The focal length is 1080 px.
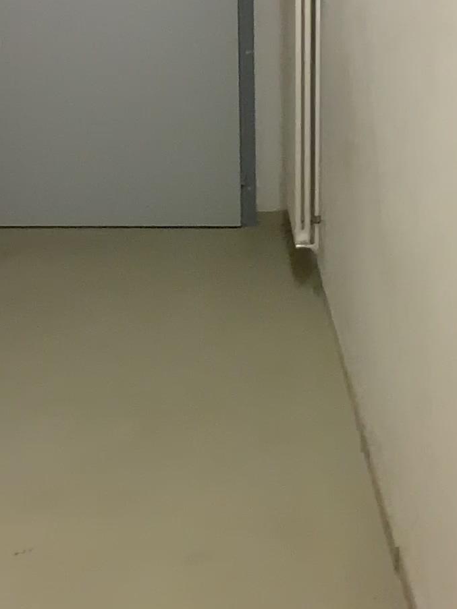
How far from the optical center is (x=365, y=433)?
9.68 ft

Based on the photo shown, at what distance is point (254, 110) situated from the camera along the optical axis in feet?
16.0

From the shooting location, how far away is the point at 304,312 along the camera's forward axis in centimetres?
407

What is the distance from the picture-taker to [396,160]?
229 cm

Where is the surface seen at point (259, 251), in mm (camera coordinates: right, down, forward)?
(138, -235, 4750)

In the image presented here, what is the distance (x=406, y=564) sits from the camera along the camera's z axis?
2.30m

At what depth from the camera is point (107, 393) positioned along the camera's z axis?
344 centimetres

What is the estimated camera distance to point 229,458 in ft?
9.90

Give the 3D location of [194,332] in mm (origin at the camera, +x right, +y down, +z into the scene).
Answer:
(-125, 99, 3913)

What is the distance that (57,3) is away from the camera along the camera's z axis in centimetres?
479

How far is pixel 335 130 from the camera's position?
341cm

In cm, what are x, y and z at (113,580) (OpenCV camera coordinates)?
(-26, 62, 250)
